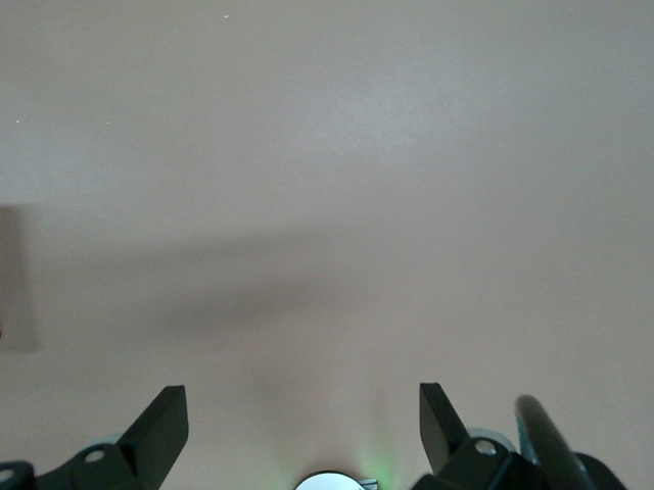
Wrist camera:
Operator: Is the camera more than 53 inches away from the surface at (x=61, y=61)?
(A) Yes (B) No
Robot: (B)
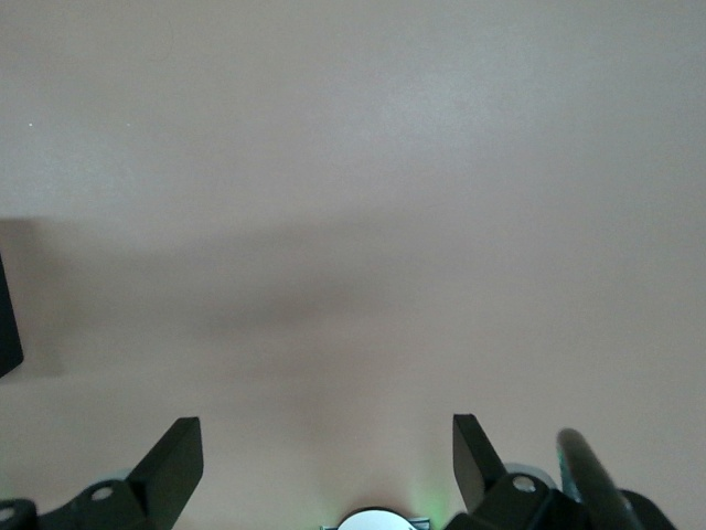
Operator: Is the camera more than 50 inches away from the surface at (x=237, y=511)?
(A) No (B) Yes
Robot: (A)
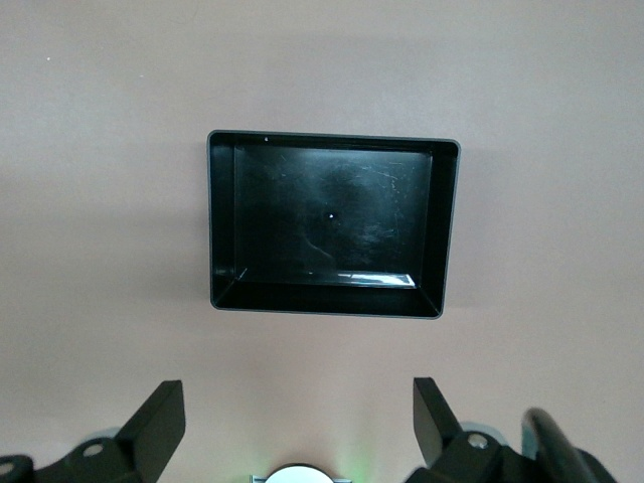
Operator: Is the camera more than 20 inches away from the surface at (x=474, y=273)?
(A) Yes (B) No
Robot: (A)
